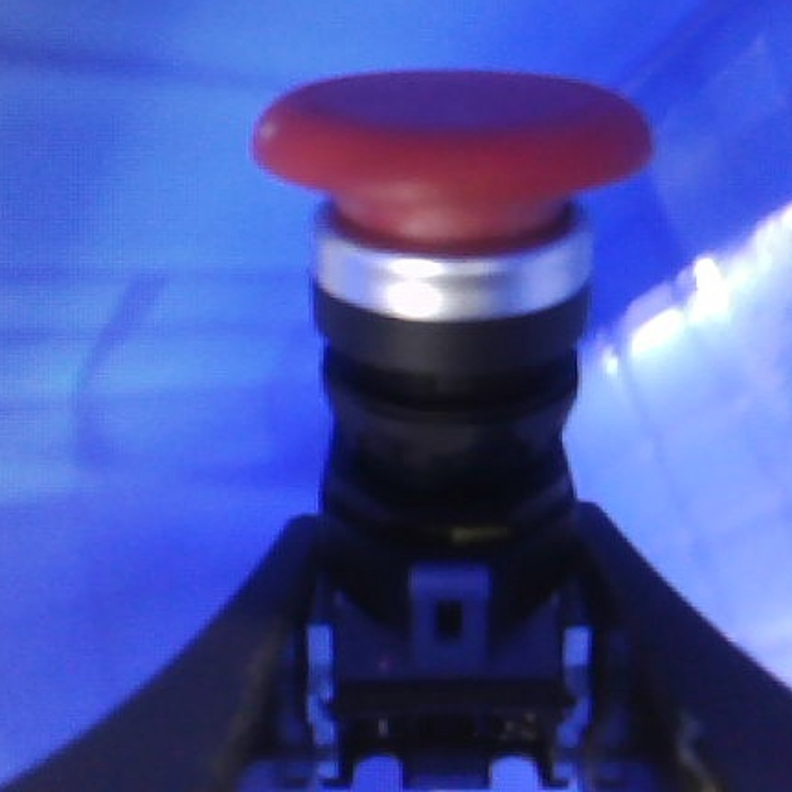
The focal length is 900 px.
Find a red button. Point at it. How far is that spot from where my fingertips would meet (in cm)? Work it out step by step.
Where the fingertips would meet: at (451, 578), depth ~ 11.7 cm
Red button: at (447, 162), depth ~ 7.7 cm
Ahead = object depth - fingertip depth = 7.7 - 11.7 = -4.0 cm
Right of the fingertips ~ -0.1 cm
Down from the fingertips ~ -4.6 cm
Straight-line distance = sqrt(ahead**2 + right**2 + down**2) = sqrt((-4.0)**2 + (-0.1)**2 + (-4.6)**2) = 6.1 cm
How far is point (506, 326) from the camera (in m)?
0.08
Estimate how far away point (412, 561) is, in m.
0.10
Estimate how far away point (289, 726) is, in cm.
7.0
